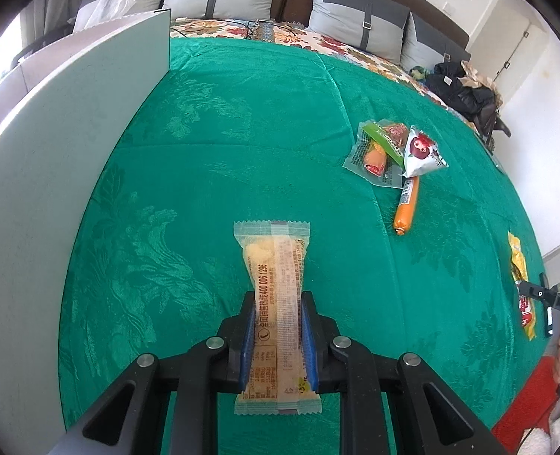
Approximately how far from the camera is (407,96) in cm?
41.1

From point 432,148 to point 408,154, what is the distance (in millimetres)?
28

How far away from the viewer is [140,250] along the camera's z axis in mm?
129

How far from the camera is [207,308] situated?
123 millimetres

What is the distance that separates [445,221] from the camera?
8.50 inches

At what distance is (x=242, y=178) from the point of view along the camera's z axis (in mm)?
174

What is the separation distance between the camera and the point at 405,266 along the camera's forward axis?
0.170 m

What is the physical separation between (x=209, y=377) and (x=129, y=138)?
8.27 inches

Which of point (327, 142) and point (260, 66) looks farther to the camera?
point (260, 66)

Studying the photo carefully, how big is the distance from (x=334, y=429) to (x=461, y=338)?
0.494 feet

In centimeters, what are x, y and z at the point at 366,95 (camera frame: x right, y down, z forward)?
(14.8, -22.8, 32.6)

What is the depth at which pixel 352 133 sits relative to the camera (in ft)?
0.804

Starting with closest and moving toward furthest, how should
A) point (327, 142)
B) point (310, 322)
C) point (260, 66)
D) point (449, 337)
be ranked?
point (310, 322) → point (449, 337) → point (327, 142) → point (260, 66)

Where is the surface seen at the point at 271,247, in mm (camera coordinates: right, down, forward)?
(-4, 11, 127)

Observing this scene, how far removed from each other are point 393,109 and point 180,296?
0.413 m

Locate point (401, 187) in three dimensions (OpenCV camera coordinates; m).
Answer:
(0.118, -0.040, 0.199)

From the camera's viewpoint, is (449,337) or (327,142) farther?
(327,142)

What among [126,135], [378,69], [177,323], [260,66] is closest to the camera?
[177,323]

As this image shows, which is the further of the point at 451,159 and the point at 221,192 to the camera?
the point at 451,159

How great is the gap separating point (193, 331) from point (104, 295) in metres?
0.063

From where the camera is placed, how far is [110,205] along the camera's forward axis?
13.7cm

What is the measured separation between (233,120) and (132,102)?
4.38 inches

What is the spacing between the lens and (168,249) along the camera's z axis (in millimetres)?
134
